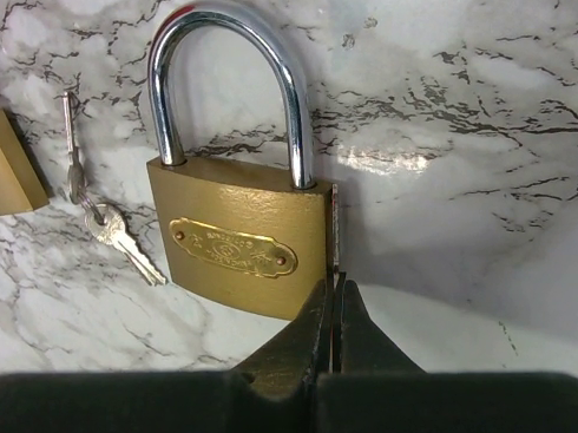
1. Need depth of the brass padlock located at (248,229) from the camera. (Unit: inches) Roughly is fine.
Maybe 6 in.
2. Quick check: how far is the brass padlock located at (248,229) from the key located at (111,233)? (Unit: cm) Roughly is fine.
My estimate is 9 cm.
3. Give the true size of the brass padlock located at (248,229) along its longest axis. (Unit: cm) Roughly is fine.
I make the brass padlock located at (248,229) about 10 cm.
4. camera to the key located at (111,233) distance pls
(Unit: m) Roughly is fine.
Depth: 0.20 m.
